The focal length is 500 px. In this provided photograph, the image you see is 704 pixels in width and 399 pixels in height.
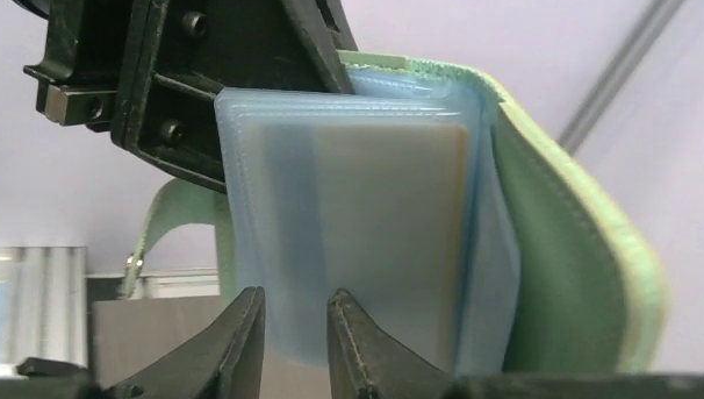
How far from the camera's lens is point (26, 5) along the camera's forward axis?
14.8 cm

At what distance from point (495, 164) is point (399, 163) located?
22 mm

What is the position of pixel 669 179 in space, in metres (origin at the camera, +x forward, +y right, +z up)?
(0.732, 0.433, 0.025)

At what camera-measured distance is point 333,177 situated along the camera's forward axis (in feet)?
0.41

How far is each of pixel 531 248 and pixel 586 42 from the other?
726mm

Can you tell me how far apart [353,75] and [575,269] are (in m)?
0.07

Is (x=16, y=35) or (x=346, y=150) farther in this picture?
(x=16, y=35)

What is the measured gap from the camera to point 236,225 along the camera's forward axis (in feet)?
0.43

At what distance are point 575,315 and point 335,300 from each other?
0.06 metres

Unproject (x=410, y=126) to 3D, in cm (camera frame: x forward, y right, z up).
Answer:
(11.9, 1.3, 1.7)

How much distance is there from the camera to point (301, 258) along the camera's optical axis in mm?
132

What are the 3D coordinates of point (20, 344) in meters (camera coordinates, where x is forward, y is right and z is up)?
(0.513, -0.369, -0.161)

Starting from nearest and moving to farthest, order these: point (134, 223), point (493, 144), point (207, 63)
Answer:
point (493, 144) → point (207, 63) → point (134, 223)

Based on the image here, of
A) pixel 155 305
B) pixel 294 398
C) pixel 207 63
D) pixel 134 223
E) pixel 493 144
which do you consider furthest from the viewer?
pixel 134 223

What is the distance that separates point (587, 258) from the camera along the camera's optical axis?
0.10m

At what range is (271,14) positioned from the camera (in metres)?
0.13

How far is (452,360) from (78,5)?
13.4cm

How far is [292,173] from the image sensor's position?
12.5 centimetres

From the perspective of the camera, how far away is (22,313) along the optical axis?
1.782ft

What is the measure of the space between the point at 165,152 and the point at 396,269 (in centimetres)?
7.3

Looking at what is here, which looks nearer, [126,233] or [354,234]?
[354,234]

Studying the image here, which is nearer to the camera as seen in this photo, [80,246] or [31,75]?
[31,75]

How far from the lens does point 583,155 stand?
84.8 centimetres
